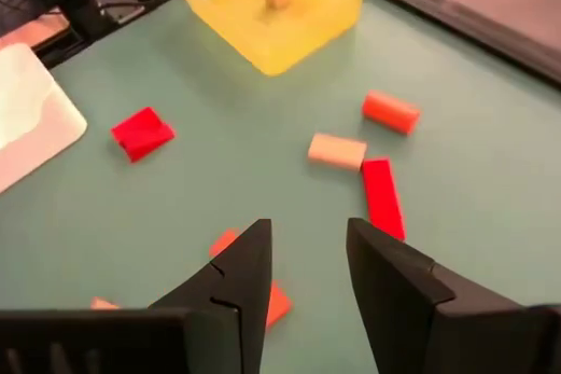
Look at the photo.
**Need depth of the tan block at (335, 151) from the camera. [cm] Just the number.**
39.5

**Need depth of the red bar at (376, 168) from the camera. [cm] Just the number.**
37.6

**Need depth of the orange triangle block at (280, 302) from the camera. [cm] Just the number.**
32.4

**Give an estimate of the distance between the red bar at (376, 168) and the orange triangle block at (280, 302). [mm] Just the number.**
169

